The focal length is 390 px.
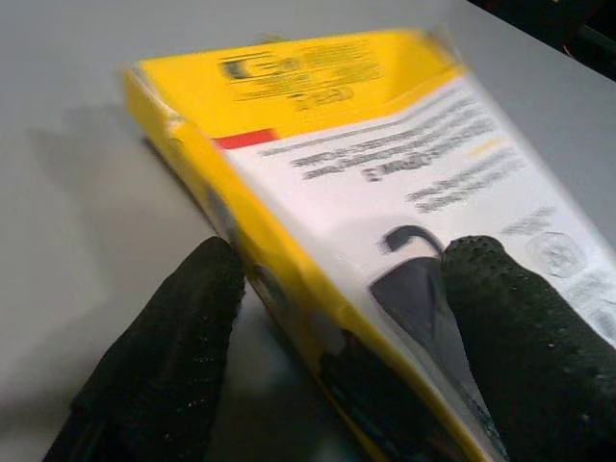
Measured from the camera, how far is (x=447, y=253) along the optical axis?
9.6cm

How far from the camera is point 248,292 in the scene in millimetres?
113

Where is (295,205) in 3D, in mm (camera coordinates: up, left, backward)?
(7, 5, -109)

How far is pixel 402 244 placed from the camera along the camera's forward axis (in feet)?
0.366

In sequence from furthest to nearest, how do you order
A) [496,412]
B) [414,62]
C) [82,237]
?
1. [414,62]
2. [82,237]
3. [496,412]

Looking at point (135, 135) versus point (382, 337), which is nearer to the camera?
point (382, 337)

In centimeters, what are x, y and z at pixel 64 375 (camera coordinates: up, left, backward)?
(-3.1, 5.3, -8.3)

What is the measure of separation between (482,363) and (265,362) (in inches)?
2.05

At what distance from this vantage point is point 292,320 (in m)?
0.096

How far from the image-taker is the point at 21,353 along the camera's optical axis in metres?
0.082

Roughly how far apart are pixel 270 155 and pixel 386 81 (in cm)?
6.2

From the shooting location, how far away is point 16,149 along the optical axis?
0.108 meters

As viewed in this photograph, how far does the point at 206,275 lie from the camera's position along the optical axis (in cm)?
7.9

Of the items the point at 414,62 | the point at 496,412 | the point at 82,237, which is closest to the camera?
the point at 496,412

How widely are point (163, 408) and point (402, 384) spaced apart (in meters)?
0.049

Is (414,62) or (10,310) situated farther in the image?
(414,62)

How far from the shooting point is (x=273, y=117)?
0.411 feet

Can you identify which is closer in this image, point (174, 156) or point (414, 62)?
point (174, 156)

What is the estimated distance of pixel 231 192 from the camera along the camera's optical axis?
98 millimetres

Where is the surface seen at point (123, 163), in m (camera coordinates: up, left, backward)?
(0.020, 0.056, -0.116)

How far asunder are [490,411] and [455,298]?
24mm

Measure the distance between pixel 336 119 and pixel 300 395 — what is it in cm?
8.9

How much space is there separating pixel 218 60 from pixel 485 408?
0.123 metres
